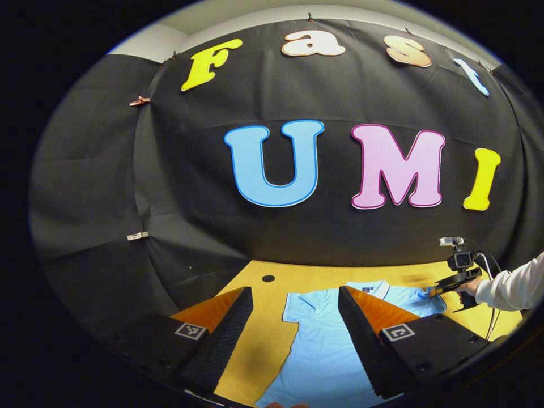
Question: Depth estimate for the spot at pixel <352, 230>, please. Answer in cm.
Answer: ~58.4 centimetres

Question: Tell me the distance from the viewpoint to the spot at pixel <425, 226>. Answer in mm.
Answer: ~490 millimetres

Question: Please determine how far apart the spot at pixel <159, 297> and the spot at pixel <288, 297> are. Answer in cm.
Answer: ~60.6 centimetres

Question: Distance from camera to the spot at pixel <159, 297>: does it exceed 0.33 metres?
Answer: yes

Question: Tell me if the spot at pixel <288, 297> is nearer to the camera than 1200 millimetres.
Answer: yes

